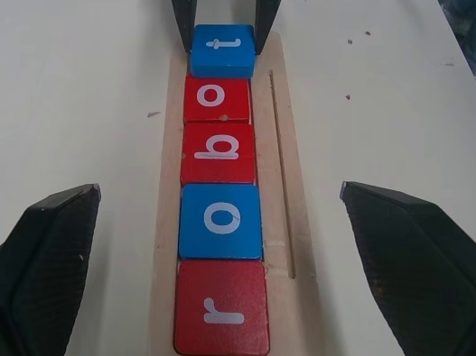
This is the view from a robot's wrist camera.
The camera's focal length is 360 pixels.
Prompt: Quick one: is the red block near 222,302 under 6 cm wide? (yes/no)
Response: Yes.

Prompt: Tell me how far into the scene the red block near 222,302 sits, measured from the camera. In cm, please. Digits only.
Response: 11

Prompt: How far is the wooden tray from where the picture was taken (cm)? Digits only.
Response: 11

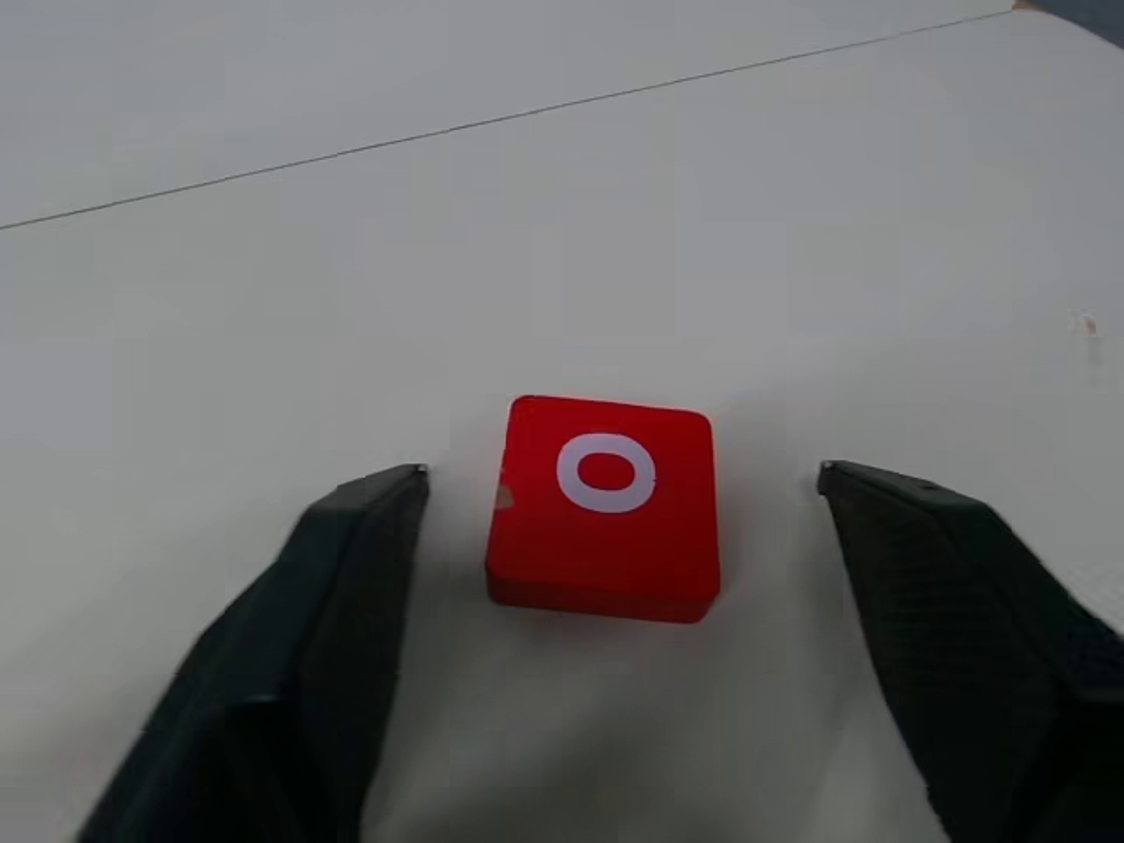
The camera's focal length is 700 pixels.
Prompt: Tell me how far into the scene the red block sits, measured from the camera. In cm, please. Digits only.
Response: 9

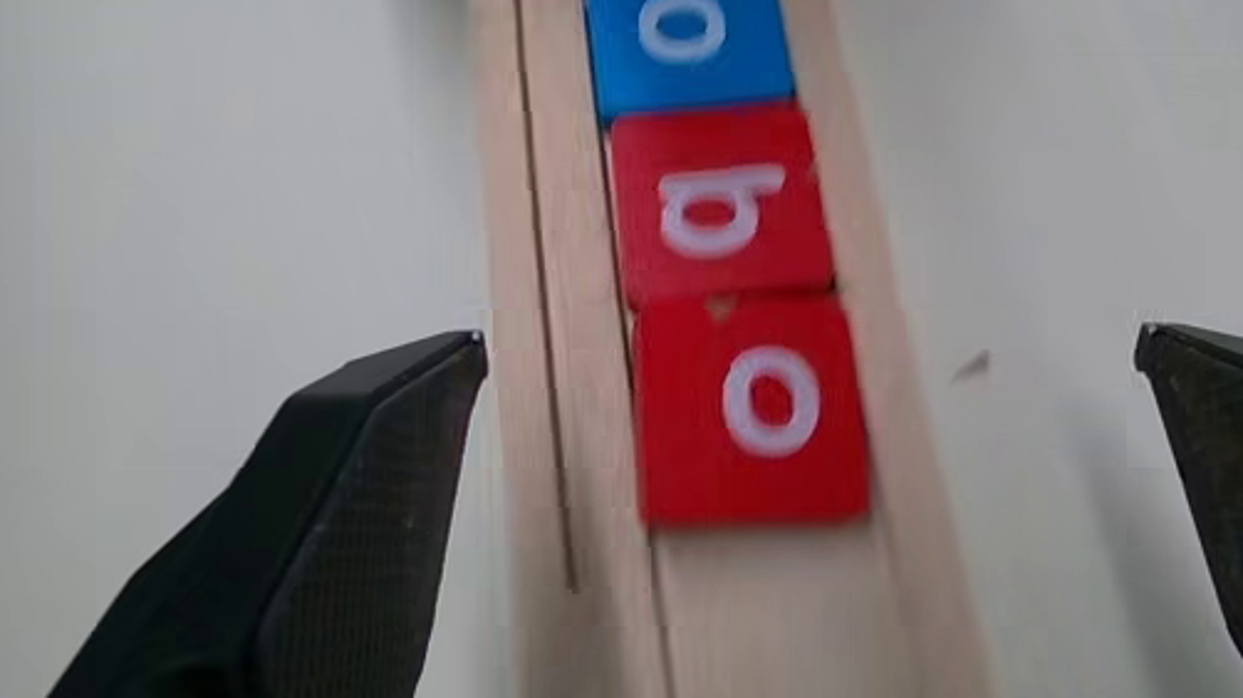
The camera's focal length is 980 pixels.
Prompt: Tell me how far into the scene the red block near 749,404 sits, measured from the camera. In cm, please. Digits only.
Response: 12

